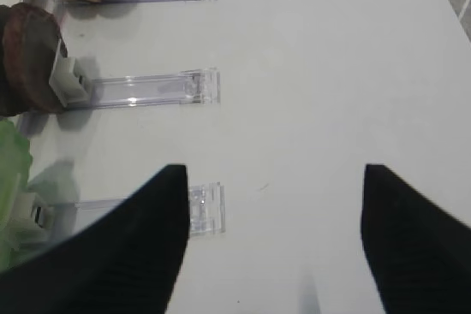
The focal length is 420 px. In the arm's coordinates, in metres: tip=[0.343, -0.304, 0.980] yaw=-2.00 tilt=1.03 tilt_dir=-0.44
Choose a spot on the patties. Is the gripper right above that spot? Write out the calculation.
Patties: at (30, 67)
Spot straight below the gripper: below the image
Error right in the image ≈ -0.187 m
Error up in the image ≈ 0.168 m
Image right, in the arm's axes = (cos(yaw), sin(yaw)) = (cos(-2.00), sin(-2.00)) = (-0.416, -0.909)
Image up, in the arm's axes = (-sin(yaw), cos(yaw)) = (0.909, -0.416)
Move = error right · image right + error up · image up = -0.187 · (-0.416, -0.909) + 0.168 · (0.909, -0.416) = (0.231, 0.100) m
New position = tip + move = (0.343, -0.304) + (0.231, 0.100) = (0.574, -0.204) m
Distance to move = √(0.231² + 0.100²) = 0.252 m
Lined up (within 0.02 m)? 0.252 ≥ 0.02, so no
